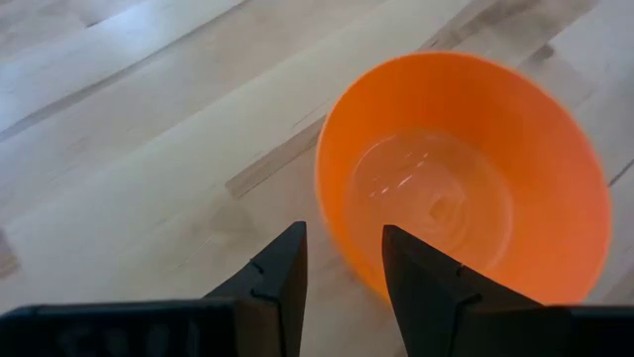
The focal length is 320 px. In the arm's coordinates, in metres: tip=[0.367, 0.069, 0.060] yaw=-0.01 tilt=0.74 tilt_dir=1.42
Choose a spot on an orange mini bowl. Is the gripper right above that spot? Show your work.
Orange mini bowl: at (441, 120)
Spot straight below the gripper: (326, 260)
Gap right in the image: about 0.059 m
Gap up in the image: about 0.072 m
Image right, in the arm's axes = (cos(yaw), sin(yaw)) = (cos(-0.01), sin(-0.01)) = (1.000, -0.010)
Image up, in the arm's axes = (-sin(yaw), cos(yaw)) = (0.010, 1.000)
Move = gap right * image right + gap up * image up = 0.059 * (1.000, -0.010) + 0.072 * (0.010, 1.000) = (0.060, 0.071) m
Goal = tip + move = (0.367, 0.069) + (0.060, 0.071) = (0.427, 0.140) m
Length of the move = sqrt(0.060^2 + 0.071^2) = 0.093 m
Lined up (within 0.02 m)? 0.093 >= 0.02, so no
